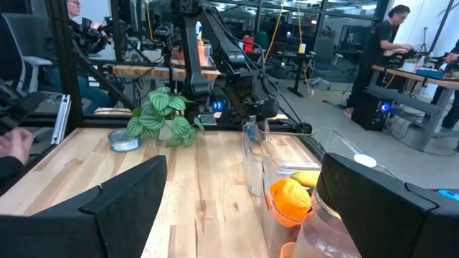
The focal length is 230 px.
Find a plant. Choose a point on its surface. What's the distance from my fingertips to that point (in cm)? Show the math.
Where the fingertips would meet: at (250, 168), depth ≈ 10.9 cm
Plant: at (161, 110), depth ≈ 64.5 cm
Forward = object depth − fingertip depth = 64.5 − 10.9 = 53.6 cm
Right of the fingertips ≈ -19.4 cm
Down from the fingertips ≈ -7.1 cm
Total distance = √(forward² + right² + down²) = √(53.6² + (-19.4)² + (-7.1)²) = 57.4 cm
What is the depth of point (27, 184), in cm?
48.5
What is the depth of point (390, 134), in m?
3.112
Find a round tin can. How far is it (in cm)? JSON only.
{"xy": [123, 144], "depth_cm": 63.7}
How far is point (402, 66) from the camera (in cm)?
314.0
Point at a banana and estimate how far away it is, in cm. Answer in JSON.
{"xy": [306, 176], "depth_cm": 43.9}
